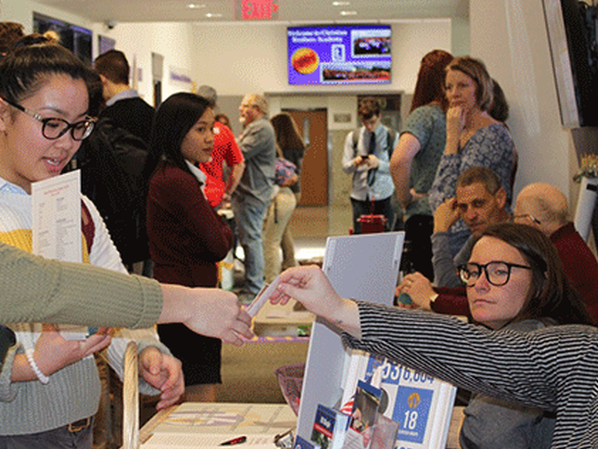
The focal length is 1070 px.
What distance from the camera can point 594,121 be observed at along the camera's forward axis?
4127 millimetres

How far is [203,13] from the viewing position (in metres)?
13.8

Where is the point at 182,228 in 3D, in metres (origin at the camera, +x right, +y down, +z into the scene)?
(-0.49, 0.02, 4.48)

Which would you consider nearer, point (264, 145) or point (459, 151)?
point (459, 151)

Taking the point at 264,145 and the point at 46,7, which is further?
the point at 46,7

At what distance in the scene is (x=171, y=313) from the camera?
192cm

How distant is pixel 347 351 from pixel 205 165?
18.2 ft

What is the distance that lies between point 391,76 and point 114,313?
1777 centimetres

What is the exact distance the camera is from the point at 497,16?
664cm

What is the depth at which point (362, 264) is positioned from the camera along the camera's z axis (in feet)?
7.24

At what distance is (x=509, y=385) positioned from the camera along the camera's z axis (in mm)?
2334

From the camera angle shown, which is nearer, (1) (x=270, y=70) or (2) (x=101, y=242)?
(2) (x=101, y=242)

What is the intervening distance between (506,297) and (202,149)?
1901 mm

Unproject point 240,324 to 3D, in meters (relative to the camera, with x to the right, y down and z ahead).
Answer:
(-0.11, 0.19, 2.06)

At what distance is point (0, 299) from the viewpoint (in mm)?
1601

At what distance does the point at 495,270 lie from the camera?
9.61 ft

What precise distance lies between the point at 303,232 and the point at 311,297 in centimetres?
1384

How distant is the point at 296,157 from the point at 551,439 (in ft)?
32.1

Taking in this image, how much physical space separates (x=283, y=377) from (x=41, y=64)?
87 centimetres

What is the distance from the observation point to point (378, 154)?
1118 centimetres

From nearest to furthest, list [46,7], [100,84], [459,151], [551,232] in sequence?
[100,84] → [551,232] → [459,151] → [46,7]

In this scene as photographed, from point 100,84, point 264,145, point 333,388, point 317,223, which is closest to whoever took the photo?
point 333,388

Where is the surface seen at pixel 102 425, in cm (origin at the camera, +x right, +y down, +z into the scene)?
(-87, 89, 468)
